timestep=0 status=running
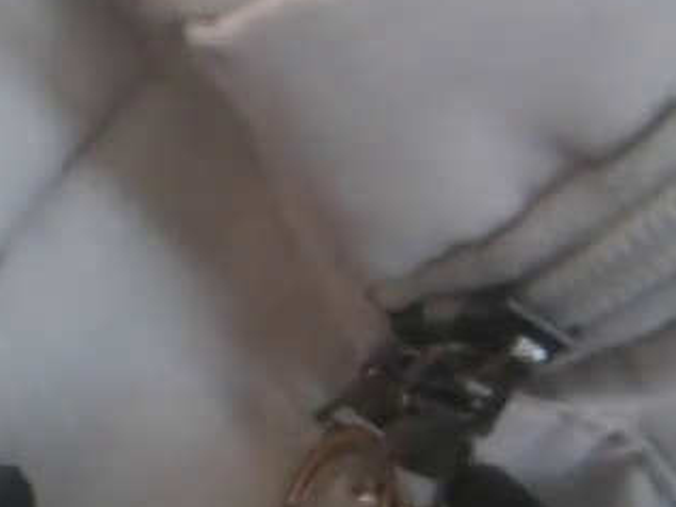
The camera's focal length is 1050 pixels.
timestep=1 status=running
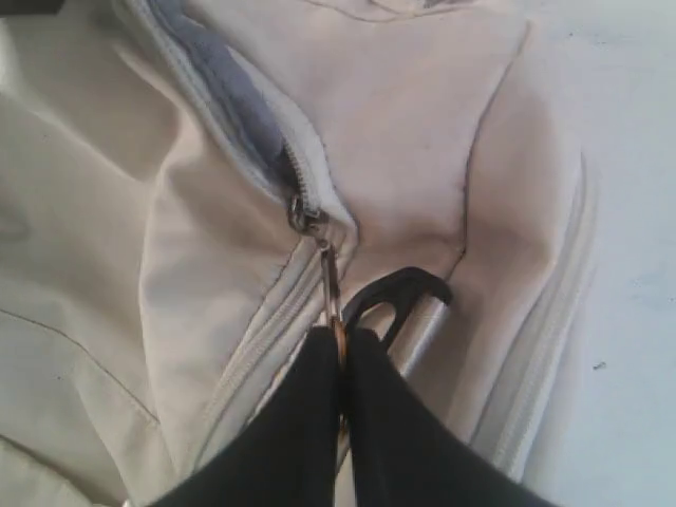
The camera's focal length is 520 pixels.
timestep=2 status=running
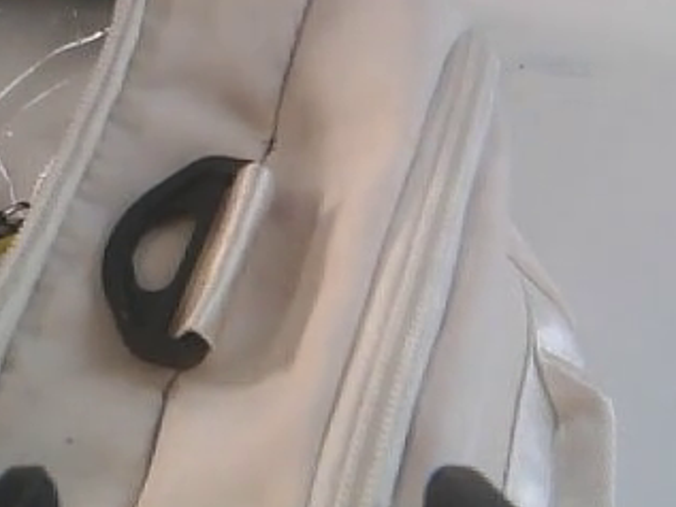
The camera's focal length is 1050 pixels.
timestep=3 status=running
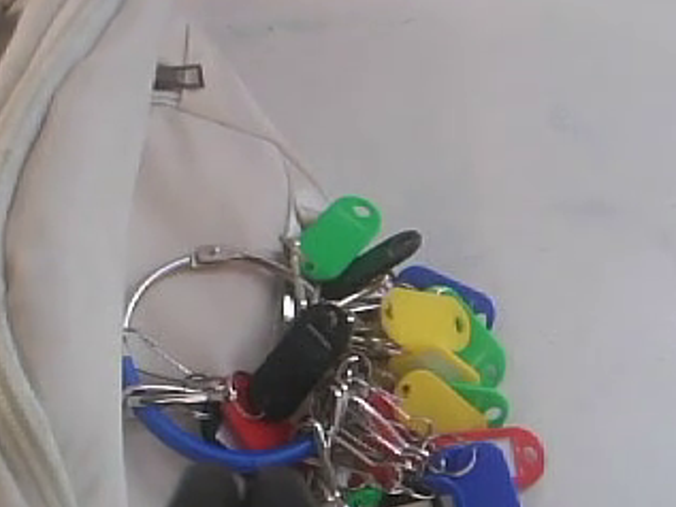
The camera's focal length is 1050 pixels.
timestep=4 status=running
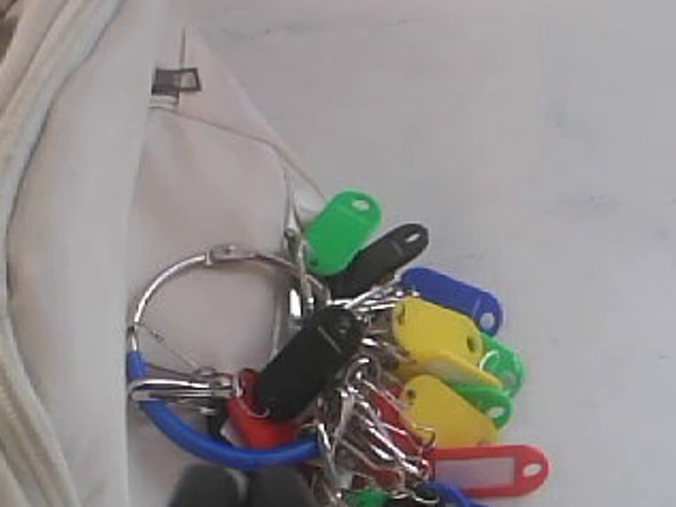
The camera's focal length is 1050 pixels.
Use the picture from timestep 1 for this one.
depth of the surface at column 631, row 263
0.296 metres
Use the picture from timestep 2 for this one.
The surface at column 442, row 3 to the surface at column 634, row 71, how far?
0.214 metres
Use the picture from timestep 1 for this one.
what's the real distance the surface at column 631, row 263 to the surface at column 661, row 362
0.055 metres
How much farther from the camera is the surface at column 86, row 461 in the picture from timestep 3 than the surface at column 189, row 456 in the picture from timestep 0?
0.139 metres
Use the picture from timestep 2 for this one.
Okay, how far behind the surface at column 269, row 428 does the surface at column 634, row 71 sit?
0.248 metres
